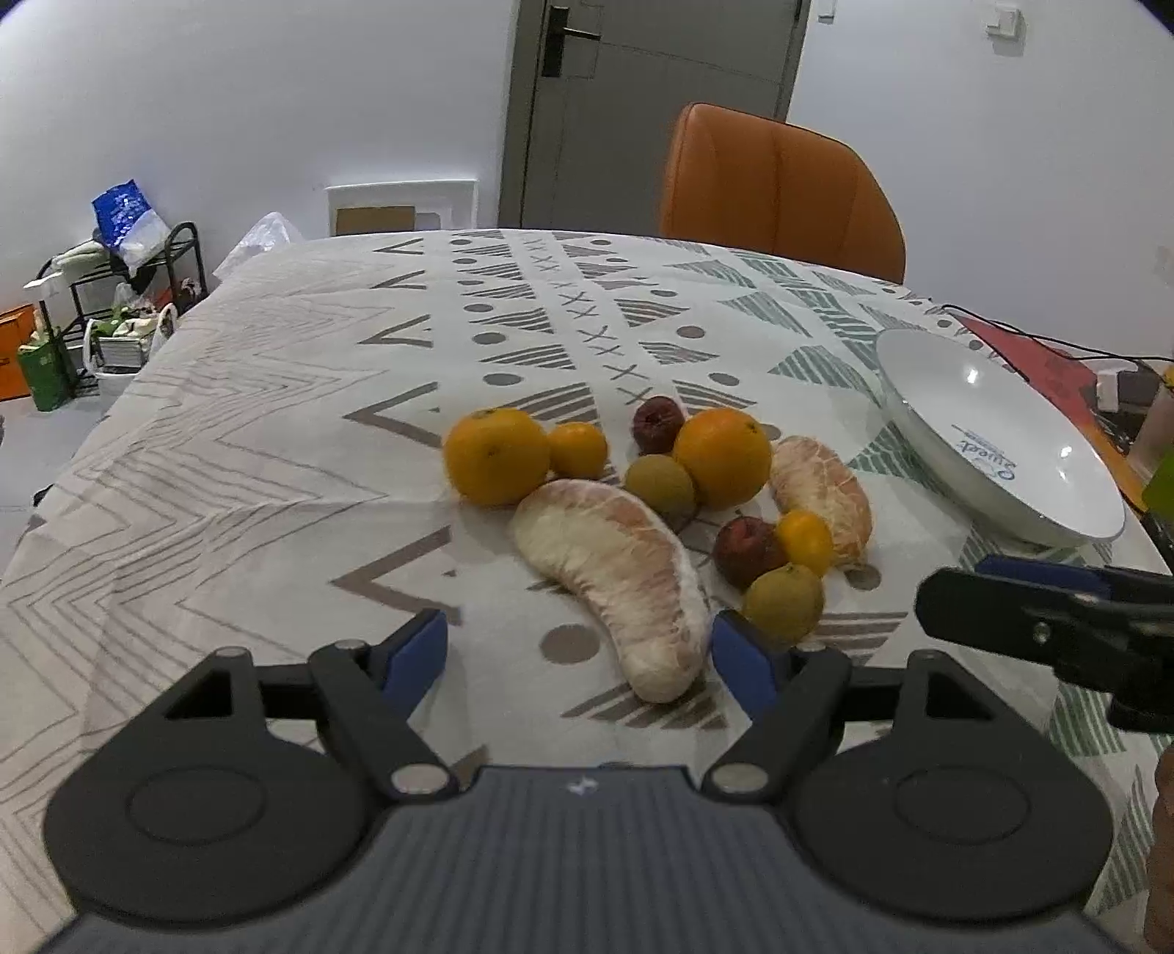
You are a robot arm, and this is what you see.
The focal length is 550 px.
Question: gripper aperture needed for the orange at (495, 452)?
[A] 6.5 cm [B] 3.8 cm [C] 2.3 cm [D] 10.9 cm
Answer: [B] 3.8 cm

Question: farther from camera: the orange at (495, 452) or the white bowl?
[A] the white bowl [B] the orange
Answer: [A] the white bowl

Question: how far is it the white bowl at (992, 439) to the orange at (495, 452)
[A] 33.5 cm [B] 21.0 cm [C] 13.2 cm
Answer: [A] 33.5 cm

